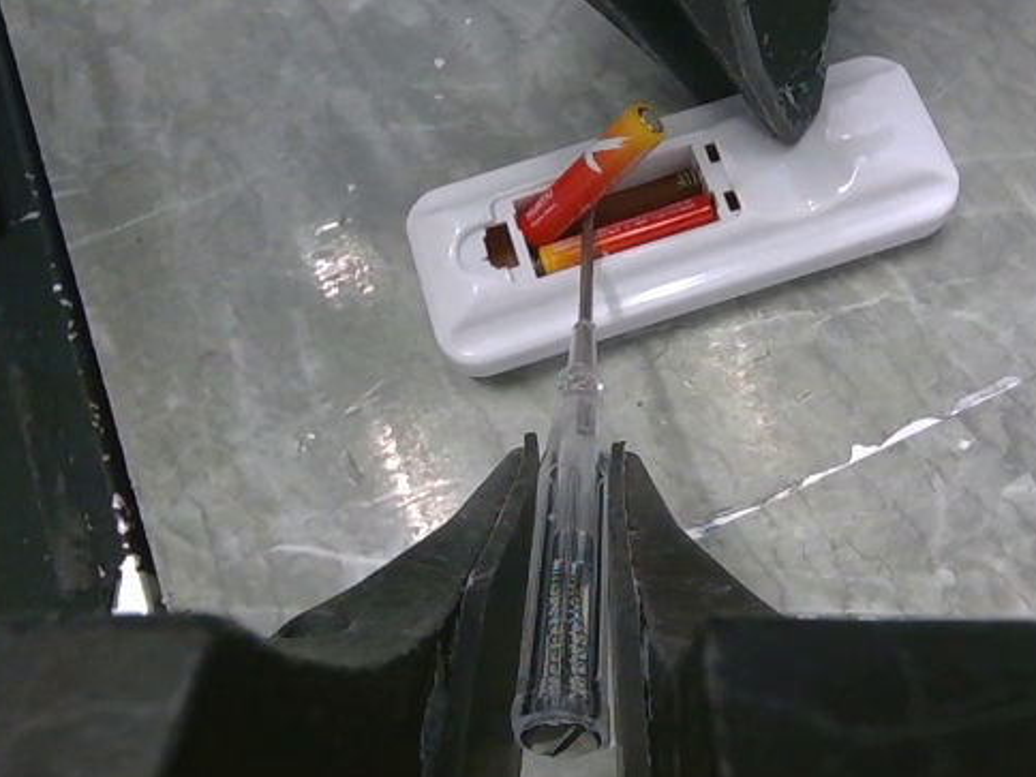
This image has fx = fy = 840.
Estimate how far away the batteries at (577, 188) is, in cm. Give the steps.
Physical size: about 4.1 cm
Opposite edges: (527, 237), (656, 115)
Apparent size = sqrt((656 - 527)^2 + (237 - 115)^2) = 178 px
Depth = focal length * physical size / apparent size = 840 * 4.1 / 178 = 19.3 cm
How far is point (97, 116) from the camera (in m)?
0.247
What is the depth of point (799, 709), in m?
0.032
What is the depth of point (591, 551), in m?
0.126
